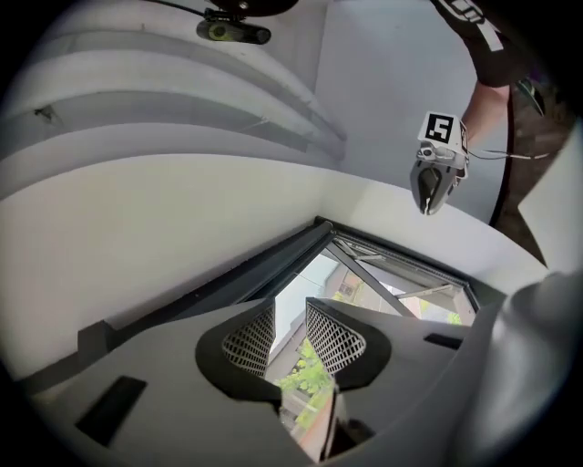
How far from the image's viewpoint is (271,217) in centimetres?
38.3

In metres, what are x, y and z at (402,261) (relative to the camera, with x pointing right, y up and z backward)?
(0.509, -0.130, -0.525)

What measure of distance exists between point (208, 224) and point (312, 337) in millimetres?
243

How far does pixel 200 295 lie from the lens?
9.36 inches

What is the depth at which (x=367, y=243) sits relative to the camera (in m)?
0.609

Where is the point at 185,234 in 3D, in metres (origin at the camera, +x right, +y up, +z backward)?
(-0.182, -0.003, -0.204)

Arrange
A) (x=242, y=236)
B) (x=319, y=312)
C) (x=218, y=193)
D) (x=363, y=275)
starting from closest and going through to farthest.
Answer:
(x=319, y=312), (x=218, y=193), (x=242, y=236), (x=363, y=275)

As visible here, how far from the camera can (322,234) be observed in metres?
0.597

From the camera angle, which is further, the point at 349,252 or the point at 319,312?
the point at 349,252

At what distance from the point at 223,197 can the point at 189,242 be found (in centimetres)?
10.3

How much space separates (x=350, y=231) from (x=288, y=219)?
1.301 feet

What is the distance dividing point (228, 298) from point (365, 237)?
65.2cm

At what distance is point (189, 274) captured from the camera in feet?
0.757

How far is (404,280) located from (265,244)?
0.686 m

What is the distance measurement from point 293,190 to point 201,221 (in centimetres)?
28.4

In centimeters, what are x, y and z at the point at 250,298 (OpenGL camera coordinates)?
(-9.1, -14.6, -28.1)

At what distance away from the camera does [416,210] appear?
0.478 meters

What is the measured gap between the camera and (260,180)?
29.6 centimetres

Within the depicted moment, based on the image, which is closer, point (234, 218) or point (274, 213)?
point (234, 218)

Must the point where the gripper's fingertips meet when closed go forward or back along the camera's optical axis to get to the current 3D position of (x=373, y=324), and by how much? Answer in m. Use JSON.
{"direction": "back", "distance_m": 0.047}

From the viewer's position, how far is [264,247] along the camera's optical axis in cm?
41.2

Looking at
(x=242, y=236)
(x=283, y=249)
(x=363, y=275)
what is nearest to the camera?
(x=242, y=236)

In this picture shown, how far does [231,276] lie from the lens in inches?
11.85

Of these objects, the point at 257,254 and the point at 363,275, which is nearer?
the point at 257,254

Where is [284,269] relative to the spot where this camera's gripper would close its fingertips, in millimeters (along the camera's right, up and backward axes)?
(-27, -52, -279)

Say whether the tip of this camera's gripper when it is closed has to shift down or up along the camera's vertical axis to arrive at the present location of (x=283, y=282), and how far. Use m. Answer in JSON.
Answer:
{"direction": "down", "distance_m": 0.078}

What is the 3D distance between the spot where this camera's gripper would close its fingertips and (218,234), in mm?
224
